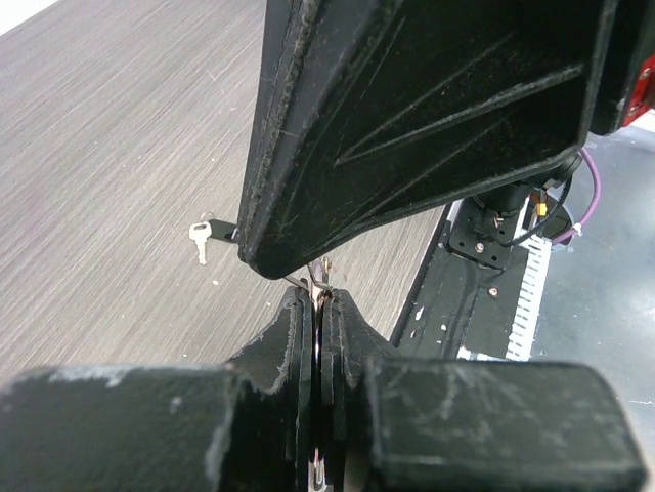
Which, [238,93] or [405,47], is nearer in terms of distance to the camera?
[405,47]

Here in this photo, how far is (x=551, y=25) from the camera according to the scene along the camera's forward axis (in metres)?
0.07

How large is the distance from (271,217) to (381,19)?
0.04 m

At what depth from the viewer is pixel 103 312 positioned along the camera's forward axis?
0.40 m

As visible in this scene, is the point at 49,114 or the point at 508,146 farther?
the point at 49,114

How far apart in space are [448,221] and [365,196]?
16.56 inches

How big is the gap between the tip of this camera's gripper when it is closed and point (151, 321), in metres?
0.31

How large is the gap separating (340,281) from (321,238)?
345 millimetres

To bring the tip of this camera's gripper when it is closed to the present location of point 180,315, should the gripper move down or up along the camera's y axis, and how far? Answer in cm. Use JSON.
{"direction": "down", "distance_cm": 4.9}

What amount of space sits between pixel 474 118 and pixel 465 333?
0.37 meters

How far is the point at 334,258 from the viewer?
1.484 ft

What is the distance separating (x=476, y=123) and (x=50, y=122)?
0.60 metres

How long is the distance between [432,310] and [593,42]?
1.259 feet

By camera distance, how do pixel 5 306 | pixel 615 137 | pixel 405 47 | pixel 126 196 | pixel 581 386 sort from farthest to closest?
pixel 615 137 > pixel 126 196 > pixel 5 306 > pixel 405 47 > pixel 581 386

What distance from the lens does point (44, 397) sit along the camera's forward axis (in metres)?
0.03

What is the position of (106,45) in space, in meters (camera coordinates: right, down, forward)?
(-0.340, -0.310, 0.609)

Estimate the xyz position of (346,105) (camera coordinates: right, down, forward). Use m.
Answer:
(0.003, -0.024, 0.067)

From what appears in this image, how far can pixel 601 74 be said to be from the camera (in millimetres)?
70

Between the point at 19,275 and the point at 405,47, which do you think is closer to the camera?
the point at 405,47

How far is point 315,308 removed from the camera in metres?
0.12

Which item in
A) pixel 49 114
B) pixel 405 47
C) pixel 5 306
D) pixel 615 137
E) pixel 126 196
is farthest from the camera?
pixel 615 137

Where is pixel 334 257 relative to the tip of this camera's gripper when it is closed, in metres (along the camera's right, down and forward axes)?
(0.010, -0.008, 0.304)

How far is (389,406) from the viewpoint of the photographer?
0.03 meters

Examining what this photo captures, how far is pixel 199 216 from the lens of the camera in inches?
18.32

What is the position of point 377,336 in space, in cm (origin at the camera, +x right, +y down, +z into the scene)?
(1.2, 2.1, 9.7)

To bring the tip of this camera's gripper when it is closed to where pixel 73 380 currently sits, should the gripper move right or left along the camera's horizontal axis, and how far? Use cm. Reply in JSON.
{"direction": "left", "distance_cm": 1.8}

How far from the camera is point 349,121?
0.07 metres
